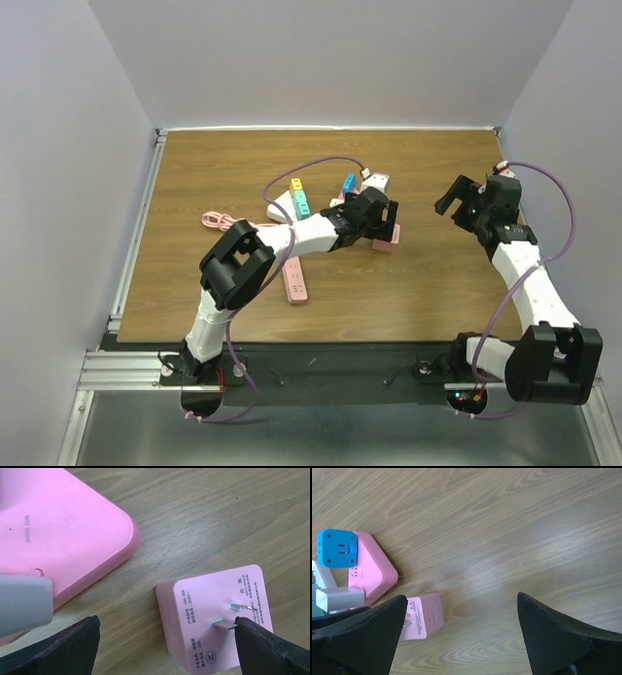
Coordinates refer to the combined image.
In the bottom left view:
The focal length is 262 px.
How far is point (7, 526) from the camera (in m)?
0.15
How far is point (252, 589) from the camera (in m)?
0.16
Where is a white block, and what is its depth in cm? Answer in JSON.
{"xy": [5, 605], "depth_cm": 11.0}
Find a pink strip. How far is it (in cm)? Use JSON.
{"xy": [49, 537], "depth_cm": 15.2}
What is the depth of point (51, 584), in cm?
14.9
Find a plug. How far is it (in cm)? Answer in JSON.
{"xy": [215, 619], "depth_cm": 15.5}
